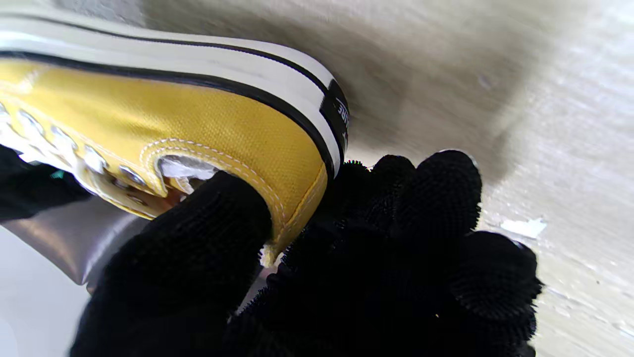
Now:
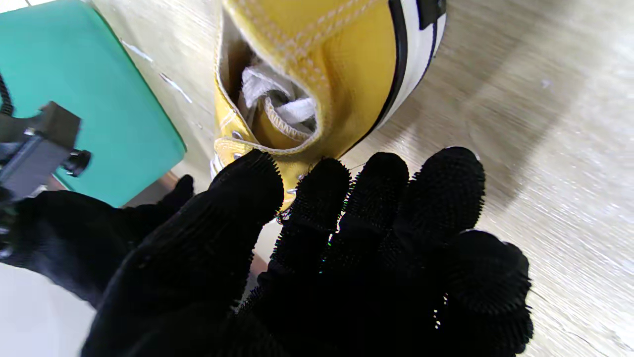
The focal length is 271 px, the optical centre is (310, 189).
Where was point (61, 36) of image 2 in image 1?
out of view
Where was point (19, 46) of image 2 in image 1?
out of view
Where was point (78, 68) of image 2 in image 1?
out of view
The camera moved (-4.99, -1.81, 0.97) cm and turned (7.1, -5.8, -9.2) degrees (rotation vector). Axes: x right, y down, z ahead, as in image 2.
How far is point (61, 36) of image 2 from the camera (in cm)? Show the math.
In image 1: out of view, so can't triangulate
Depth by eye ≈ 29.0 cm
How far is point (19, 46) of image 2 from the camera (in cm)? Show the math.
In image 1: out of view, so can't triangulate
Depth by eye ≈ 26.9 cm
